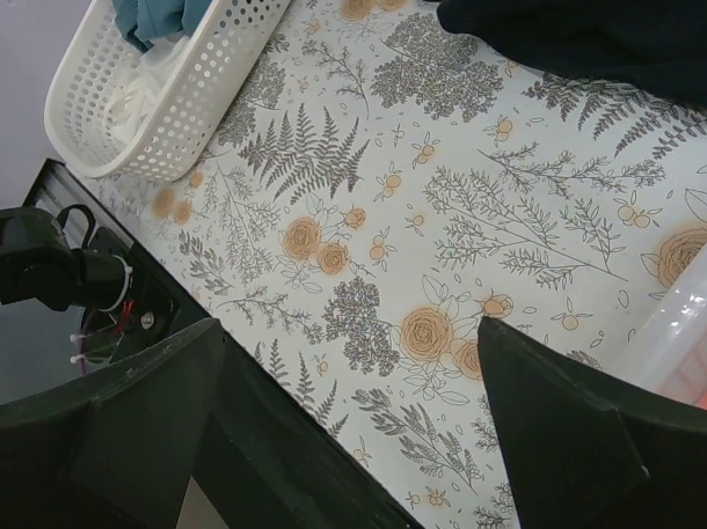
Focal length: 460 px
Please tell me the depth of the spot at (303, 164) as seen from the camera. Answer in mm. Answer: 429 millimeters
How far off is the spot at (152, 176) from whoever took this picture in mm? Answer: 486 millimeters
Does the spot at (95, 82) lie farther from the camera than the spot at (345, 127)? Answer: Yes
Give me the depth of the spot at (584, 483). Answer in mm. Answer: 80 millimeters
